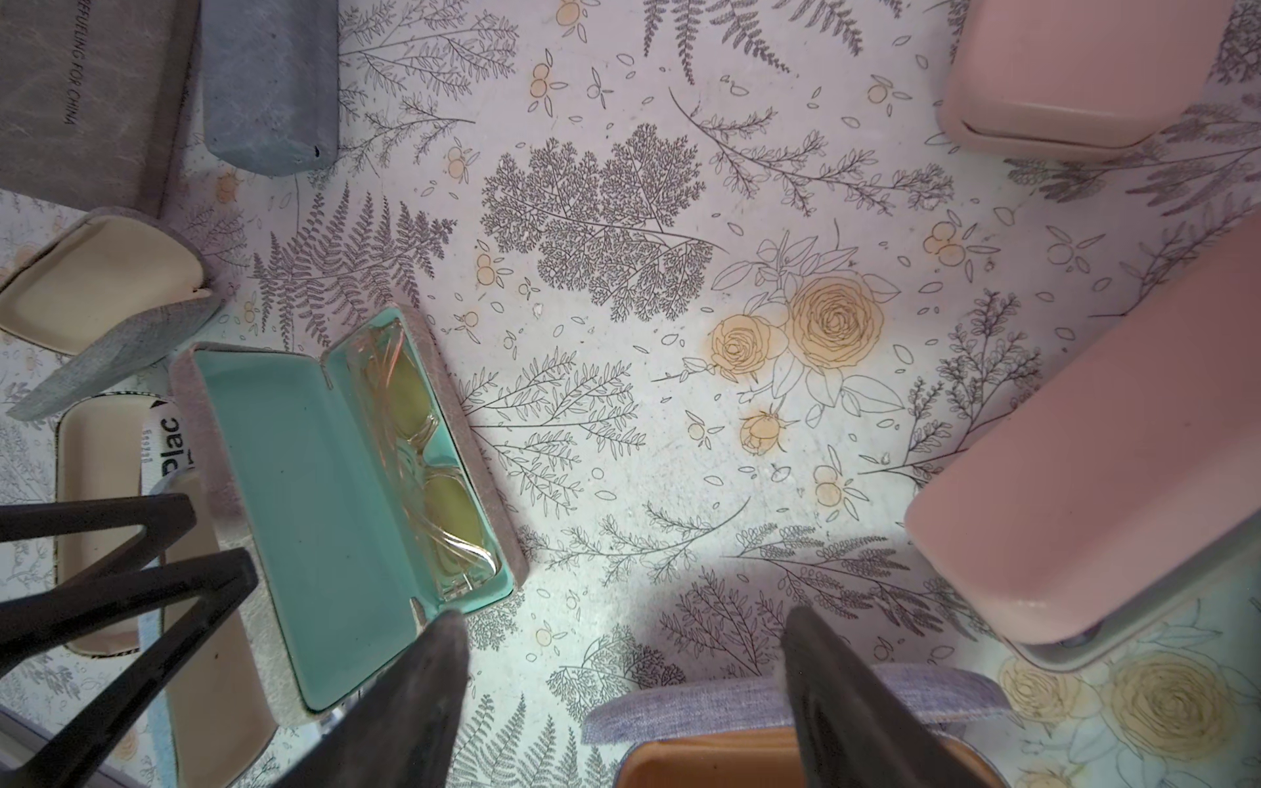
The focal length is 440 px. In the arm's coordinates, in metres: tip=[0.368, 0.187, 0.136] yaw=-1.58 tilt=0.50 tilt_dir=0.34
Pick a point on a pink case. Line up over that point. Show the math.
Pink case: at (1074, 77)
Where the gripper would land: (673, 500)
Gap right in the image ~ 0.156 m
Gap up in the image ~ 0.165 m
Image right, in the arm's axes = (cos(yaw), sin(yaw)) = (cos(-1.58), sin(-1.58)) = (-0.009, -1.000)
Image up, in the arm's axes = (-sin(yaw), cos(yaw)) = (1.000, -0.009)
Move = gap right * image right + gap up * image up = 0.156 * (-0.009, -1.000) + 0.165 * (1.000, -0.009) = (0.164, -0.157) m
New position = tip + move = (0.368, 0.187) + (0.164, -0.157) = (0.532, 0.030) m
Distance to move = sqrt(0.164**2 + (-0.157)**2) = 0.227 m
Lined up before moving (within 0.02 m)? 0.227 >= 0.02, so no
